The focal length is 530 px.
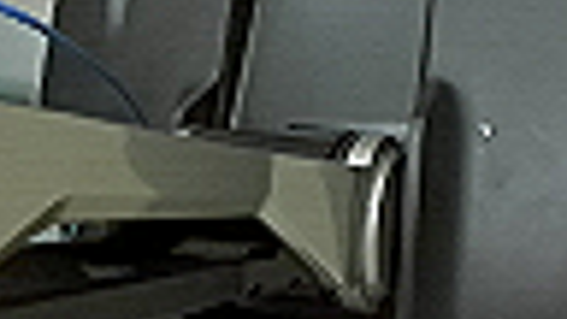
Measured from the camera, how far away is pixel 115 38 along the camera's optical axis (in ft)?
1.865

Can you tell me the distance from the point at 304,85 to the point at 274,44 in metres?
0.054

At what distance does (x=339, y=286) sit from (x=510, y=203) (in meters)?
0.137

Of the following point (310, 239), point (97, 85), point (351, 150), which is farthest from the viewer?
point (97, 85)

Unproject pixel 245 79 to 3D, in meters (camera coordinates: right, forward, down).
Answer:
(-0.034, 0.511, -0.074)

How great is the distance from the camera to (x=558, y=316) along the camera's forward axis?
32.7 centimetres

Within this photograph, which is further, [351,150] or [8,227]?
[351,150]

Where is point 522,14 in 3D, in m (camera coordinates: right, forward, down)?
(0.175, 0.372, -0.107)

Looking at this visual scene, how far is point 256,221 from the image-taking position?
0.282m

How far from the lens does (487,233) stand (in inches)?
13.91

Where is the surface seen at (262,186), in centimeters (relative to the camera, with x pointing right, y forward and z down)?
(-0.9, 25.4, 1.3)

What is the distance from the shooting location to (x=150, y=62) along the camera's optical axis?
0.542 m

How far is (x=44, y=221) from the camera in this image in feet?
0.549

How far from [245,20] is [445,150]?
0.803 feet

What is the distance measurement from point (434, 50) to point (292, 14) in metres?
0.158

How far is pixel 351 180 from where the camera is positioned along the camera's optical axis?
0.314 metres

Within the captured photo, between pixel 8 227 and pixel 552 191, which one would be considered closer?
pixel 8 227

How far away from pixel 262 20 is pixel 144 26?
0.392 ft

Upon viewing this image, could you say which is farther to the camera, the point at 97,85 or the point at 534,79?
the point at 97,85

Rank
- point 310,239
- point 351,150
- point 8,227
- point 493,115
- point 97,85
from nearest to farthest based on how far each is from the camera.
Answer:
point 8,227
point 310,239
point 351,150
point 493,115
point 97,85

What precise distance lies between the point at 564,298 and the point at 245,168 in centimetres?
23.5

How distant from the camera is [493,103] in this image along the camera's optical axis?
37.0 cm

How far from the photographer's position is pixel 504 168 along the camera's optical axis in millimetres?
357
